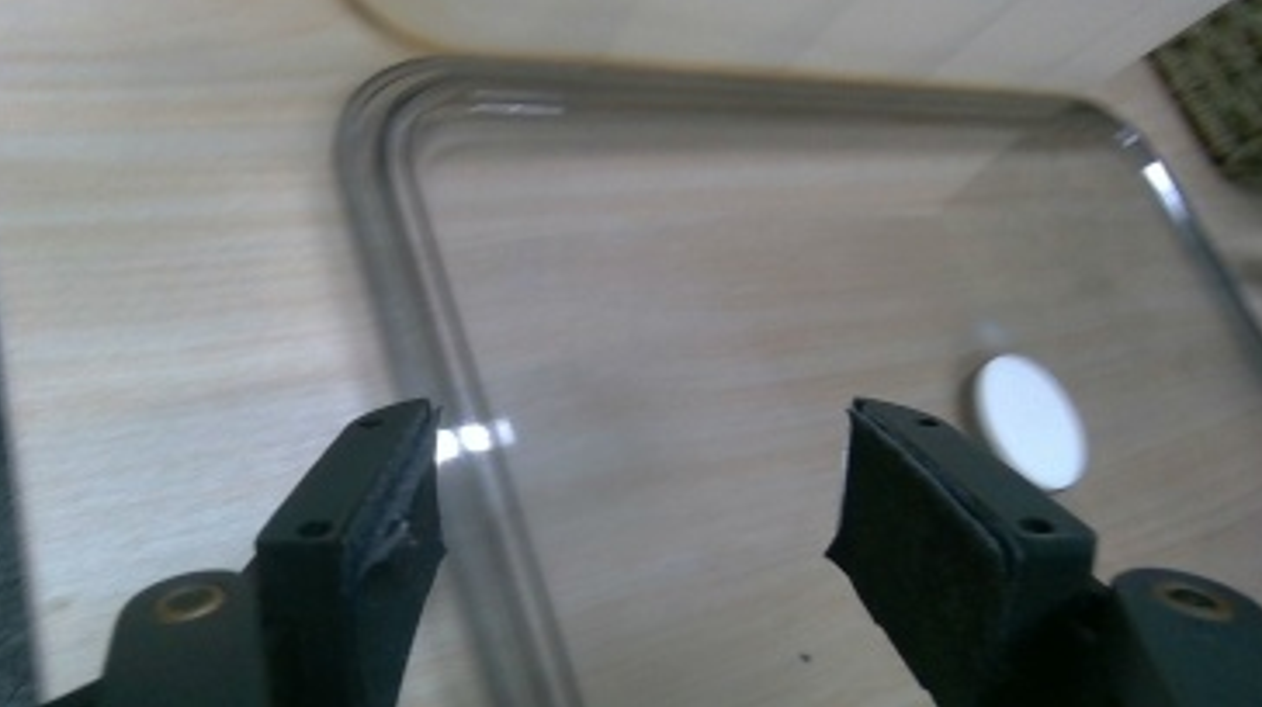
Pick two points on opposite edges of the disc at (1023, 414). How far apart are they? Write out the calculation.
Physical span ≈ 3.6 cm
Endpoints: (978, 369), (1081, 472)
Span in the image = √((1081 - 978)² + (472 - 369)²) = 146 px
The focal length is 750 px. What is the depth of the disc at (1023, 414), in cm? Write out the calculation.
Depth = focal length · physical span / span in the image = 750 · 3.6 / 146 = 18.5 cm
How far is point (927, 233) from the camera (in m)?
0.206
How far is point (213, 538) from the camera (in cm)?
10.7
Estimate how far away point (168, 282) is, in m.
0.117
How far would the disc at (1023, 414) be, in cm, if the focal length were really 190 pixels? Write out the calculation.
Depth = focal length · physical span / span in the image = 190 · 3.6 / 146 = 4.7 cm
